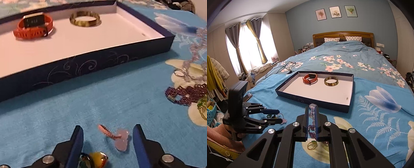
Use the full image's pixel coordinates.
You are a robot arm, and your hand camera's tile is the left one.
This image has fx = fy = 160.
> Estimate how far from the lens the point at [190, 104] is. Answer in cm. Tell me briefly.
The point at [190, 104] sits 17.3cm from the camera.
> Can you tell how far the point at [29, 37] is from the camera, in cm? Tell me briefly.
The point at [29, 37] is at a depth of 23.0cm.
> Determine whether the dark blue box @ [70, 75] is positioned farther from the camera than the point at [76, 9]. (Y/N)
N
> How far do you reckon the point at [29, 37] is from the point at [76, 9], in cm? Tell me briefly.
A straight line from the point at [29, 37] to the point at [76, 9] would be 12.8cm long.
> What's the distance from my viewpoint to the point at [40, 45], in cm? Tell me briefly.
In this image, the depth of the point at [40, 45] is roughly 22.5cm.
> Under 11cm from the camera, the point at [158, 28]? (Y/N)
N
